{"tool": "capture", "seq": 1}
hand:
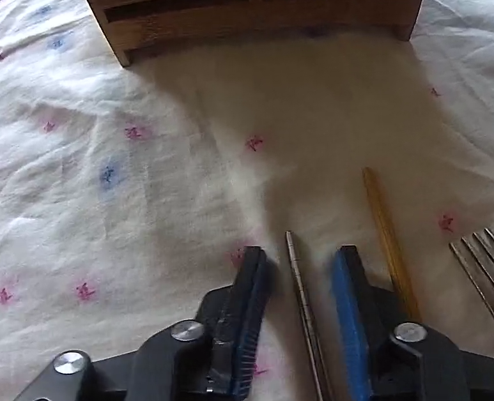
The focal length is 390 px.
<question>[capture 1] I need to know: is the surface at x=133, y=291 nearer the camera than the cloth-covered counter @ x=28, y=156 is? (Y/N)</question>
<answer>Y</answer>
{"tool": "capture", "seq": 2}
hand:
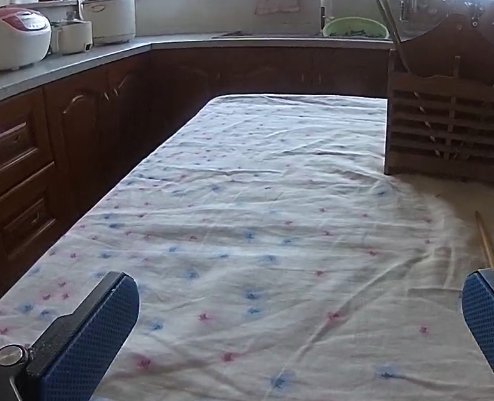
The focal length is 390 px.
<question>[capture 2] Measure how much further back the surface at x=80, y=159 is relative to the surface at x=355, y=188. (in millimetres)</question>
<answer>856</answer>
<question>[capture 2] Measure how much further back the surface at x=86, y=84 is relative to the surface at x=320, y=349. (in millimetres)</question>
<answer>1009</answer>
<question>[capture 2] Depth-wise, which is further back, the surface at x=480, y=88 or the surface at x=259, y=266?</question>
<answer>surface at x=480, y=88</answer>
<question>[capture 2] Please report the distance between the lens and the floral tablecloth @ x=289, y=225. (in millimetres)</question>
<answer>335</answer>
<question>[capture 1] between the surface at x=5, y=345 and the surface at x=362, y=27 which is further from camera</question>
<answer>surface at x=362, y=27</answer>
